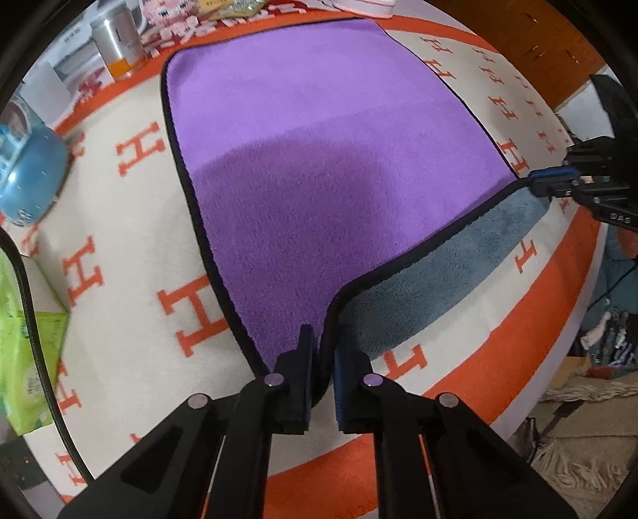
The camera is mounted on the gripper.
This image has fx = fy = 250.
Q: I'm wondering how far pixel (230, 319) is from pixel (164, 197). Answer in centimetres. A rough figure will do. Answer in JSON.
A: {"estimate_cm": 10}
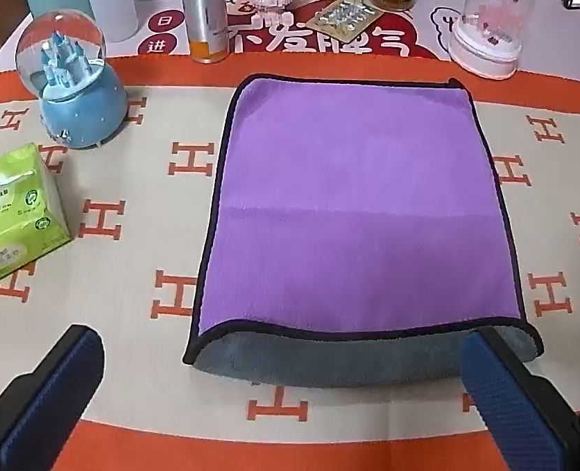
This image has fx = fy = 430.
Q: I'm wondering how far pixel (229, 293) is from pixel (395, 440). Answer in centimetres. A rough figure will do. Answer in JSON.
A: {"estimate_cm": 18}
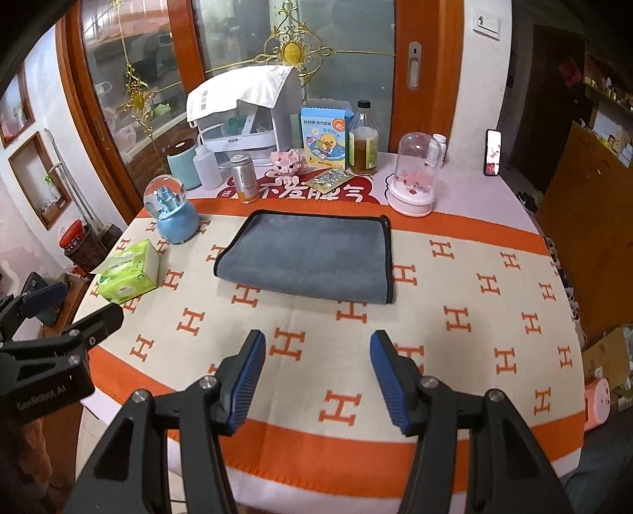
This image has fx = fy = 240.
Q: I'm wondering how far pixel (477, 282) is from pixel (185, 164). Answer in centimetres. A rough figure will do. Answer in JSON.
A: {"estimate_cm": 76}
